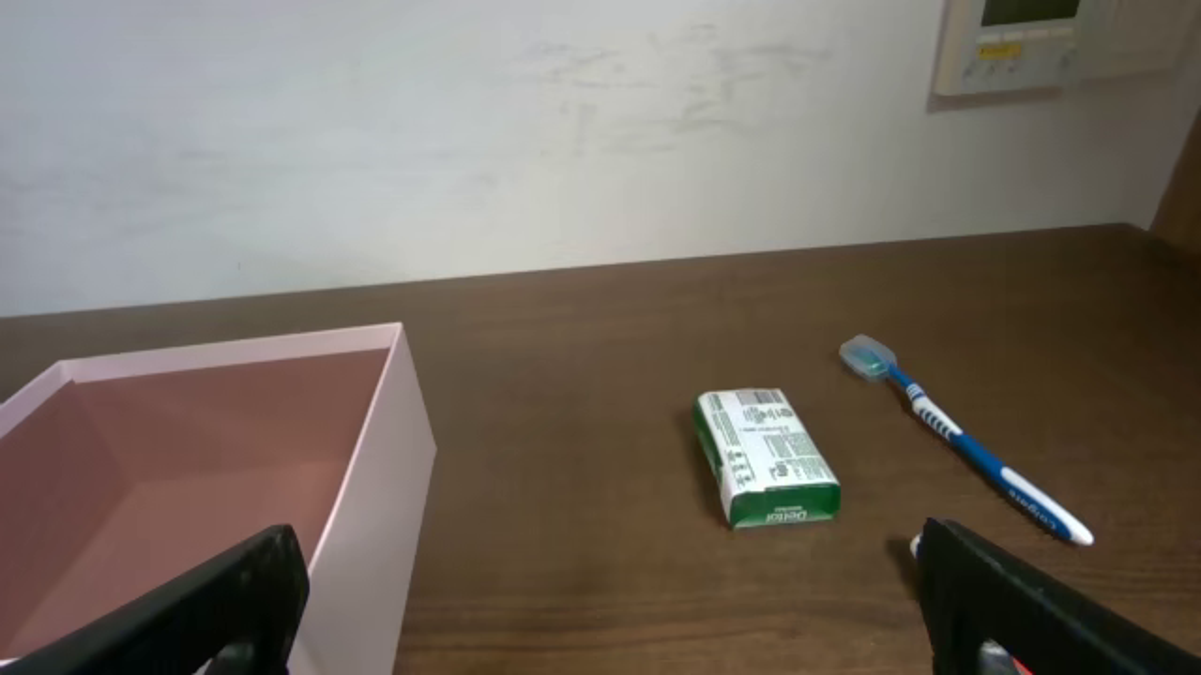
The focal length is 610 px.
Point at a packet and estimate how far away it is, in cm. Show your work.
Location: (766, 454)
Edges: (714, 473), (812, 441)
Apparent span = √((812 - 714)² + (473 - 441)²) = 103 px
Real span ≈ 5.7 cm
Distance = focal length × real span / apparent span = 610 × 5.7 / 103 = 33.8 cm
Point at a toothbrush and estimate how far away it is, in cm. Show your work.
Location: (967, 447)
Edges: (848, 340), (1092, 543)
Apparent span = √((1092 - 848)² + (543 - 340)²) = 317 px
Real span ≈ 18.8 cm
Distance = focal length × real span / apparent span = 610 × 18.8 / 317 = 36.2 cm
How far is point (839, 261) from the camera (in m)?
0.594
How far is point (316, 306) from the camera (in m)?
0.596
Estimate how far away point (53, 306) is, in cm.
62.8
